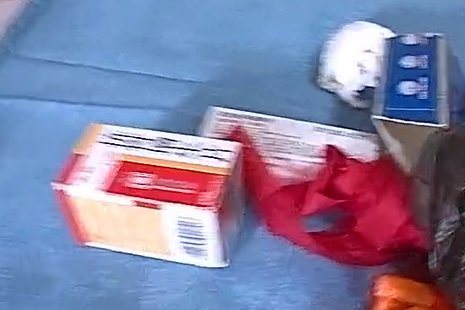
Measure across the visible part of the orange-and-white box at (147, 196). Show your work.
Physical size ≈ 5.7 cm
Edges: (139, 254), (157, 131)
Size in pixels = √((157 − 139)² + (254 − 131)²) = 124 px
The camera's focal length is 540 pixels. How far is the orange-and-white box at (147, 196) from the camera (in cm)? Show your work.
Depth = focal length × physical size ÷ size in pixels = 540 × 5.7 ÷ 124 = 24.8 cm
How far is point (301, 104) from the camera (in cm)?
31.7
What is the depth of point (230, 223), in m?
0.242
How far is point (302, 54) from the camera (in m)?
0.352
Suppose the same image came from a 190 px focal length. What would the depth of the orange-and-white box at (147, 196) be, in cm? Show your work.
Depth = focal length × physical size ÷ size in pixels = 190 × 5.7 ÷ 124 = 8.7 cm
